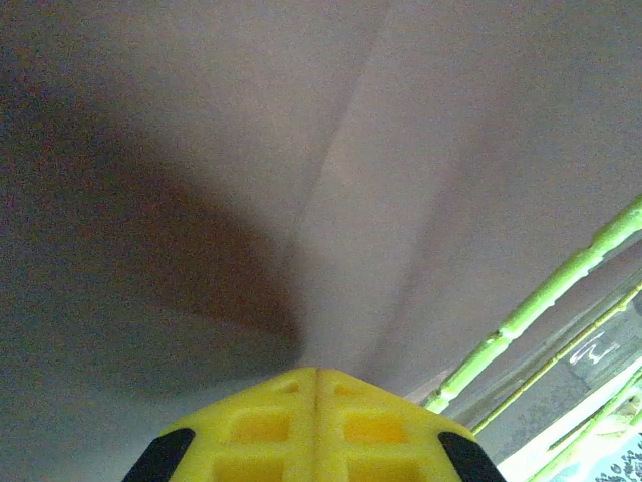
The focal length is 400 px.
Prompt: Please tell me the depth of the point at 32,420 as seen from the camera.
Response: 7.3 cm, roughly.

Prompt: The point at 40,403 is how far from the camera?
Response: Roughly 7.2 cm.

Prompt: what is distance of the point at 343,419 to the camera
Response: Its depth is about 6.9 cm.

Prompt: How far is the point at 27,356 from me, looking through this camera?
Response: Around 6.5 cm.

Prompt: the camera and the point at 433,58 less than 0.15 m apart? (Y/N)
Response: Y.

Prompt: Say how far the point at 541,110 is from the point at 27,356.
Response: 11.6 cm or so.

